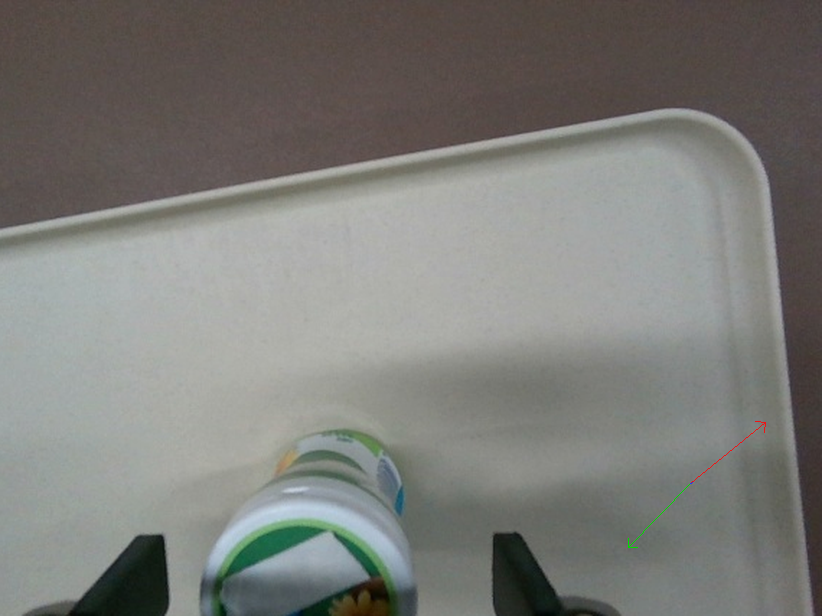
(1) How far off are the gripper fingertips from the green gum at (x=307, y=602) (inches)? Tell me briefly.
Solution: approx 0.8 inches
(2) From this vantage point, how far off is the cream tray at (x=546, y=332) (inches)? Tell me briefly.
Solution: Roughly 8.3 inches from the viewpoint.
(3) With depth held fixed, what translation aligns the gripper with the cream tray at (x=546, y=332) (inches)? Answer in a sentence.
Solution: Shift it 3.1 inches right and 2.0 inches up.
